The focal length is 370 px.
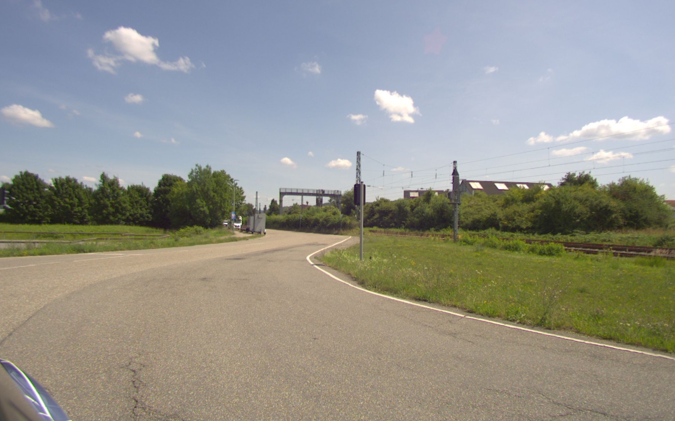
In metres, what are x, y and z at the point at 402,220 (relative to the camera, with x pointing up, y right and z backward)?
(-2.03, 12.79, -74.26)

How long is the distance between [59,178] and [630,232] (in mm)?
88002

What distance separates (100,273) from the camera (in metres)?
9.66

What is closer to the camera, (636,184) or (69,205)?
(636,184)

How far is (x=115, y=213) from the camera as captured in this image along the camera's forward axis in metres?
67.1

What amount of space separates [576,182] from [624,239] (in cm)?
2202

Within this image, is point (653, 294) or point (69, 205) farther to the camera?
point (69, 205)

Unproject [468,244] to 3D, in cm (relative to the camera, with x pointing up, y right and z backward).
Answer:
(-266, 1034, -2960)

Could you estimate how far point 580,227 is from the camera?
42.3 m

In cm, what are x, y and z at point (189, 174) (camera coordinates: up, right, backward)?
(517, -2158, -5346)

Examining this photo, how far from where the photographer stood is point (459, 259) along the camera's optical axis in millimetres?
17563

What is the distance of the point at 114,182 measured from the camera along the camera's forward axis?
6851 cm

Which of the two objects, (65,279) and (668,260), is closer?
(65,279)

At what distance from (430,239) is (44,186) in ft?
253

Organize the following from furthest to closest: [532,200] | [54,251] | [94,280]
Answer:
[532,200]
[54,251]
[94,280]

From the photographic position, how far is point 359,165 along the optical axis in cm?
4874

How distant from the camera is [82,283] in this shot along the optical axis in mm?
8013

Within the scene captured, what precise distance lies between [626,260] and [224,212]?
4715cm

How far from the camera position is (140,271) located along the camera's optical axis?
33.6 feet

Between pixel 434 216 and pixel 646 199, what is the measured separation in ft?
93.0

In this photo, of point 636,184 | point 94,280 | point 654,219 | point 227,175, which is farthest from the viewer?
point 227,175

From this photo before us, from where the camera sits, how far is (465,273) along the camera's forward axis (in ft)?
36.3

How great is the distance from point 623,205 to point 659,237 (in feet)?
34.0
